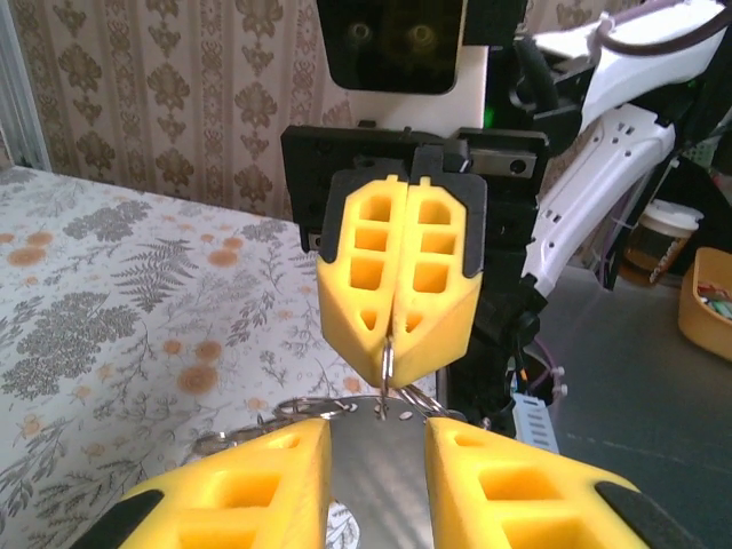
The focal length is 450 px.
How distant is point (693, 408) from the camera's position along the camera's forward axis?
0.56m

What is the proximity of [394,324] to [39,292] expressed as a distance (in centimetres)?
55.7

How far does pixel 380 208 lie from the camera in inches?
5.83

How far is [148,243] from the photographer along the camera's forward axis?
24.79 inches

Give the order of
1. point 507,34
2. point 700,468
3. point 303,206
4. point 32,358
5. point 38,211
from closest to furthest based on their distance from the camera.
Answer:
point 507,34 → point 303,206 → point 32,358 → point 700,468 → point 38,211

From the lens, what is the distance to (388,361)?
0.12 m

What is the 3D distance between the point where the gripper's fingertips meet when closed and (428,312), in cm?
4.3

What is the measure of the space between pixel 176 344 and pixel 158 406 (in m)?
0.08

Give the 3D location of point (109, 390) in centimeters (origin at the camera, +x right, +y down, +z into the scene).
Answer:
(-25.5, 11.3, 43.2)

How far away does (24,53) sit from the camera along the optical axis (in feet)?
2.27

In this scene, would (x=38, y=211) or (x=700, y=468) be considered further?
(x=38, y=211)

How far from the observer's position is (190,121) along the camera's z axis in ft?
2.39

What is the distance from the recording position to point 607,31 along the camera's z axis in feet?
1.03

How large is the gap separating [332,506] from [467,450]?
35.5 centimetres

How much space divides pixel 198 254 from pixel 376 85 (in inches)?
21.21

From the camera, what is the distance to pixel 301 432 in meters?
0.08

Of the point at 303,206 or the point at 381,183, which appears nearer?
the point at 381,183

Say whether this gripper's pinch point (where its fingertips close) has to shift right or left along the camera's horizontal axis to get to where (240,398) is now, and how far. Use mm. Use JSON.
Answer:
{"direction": "left", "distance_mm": 133}

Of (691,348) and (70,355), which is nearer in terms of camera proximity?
(70,355)

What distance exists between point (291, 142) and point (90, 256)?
0.54 meters

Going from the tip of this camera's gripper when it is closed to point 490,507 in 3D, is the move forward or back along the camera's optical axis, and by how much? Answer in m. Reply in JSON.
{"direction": "back", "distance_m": 0.034}

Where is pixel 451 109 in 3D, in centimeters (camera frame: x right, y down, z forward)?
(3.1, -6.3, 16.8)

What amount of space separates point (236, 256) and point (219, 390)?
0.24 m

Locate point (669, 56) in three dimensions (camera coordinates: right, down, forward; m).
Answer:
(0.231, -0.169, 0.340)

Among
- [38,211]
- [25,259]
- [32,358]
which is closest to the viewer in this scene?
[32,358]

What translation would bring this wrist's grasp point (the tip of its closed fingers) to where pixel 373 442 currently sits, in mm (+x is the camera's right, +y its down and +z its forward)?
(2, 130, 345)

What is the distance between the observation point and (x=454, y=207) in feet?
0.47
